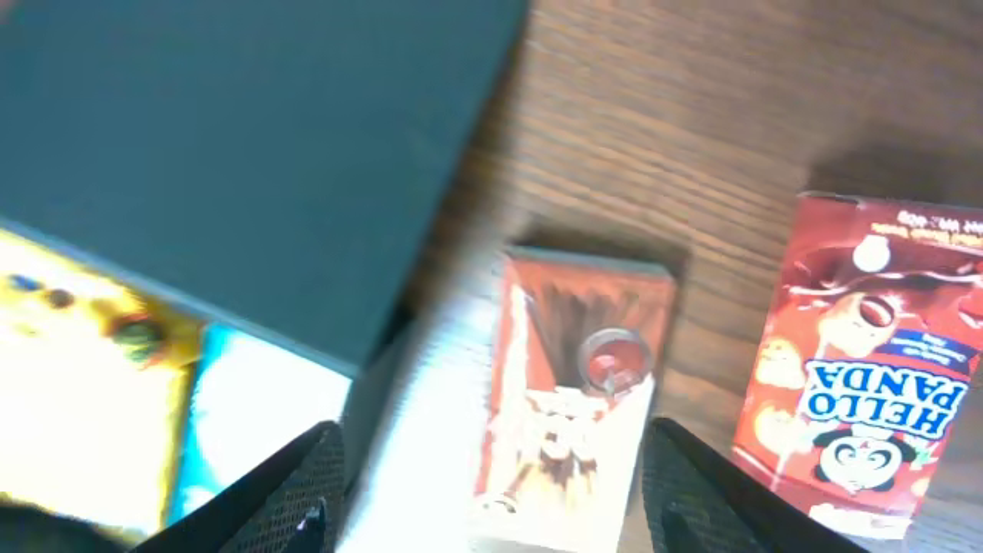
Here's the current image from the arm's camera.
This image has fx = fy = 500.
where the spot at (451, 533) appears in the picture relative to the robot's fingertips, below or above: below
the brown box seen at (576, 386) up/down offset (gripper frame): down 2.8 inches
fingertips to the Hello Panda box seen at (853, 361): 6.9 inches
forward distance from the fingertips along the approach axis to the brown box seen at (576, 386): 4.6 inches
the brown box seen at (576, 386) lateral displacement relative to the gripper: right 1.6 inches
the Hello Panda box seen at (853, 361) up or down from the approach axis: down
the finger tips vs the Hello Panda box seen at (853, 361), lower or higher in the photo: lower
